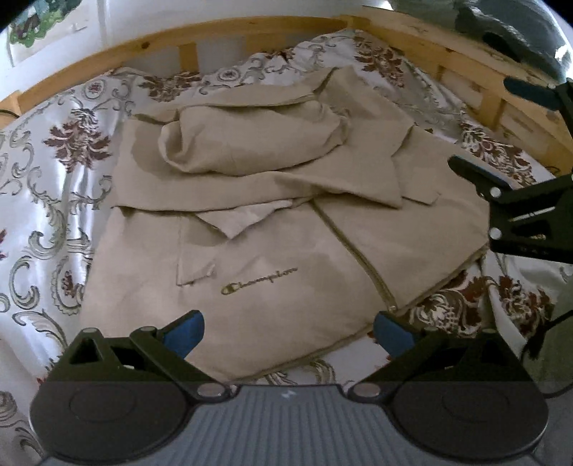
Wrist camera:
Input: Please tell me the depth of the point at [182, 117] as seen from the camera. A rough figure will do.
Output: Approx. 37 cm
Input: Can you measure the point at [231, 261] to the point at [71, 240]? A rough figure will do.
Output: Approx. 21 cm
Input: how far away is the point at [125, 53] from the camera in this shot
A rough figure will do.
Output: Approx. 43 cm
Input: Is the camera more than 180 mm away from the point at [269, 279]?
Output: Yep
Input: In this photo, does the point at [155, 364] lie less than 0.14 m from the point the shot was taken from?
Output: Yep
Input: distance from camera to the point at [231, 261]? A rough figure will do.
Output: Approx. 27 cm
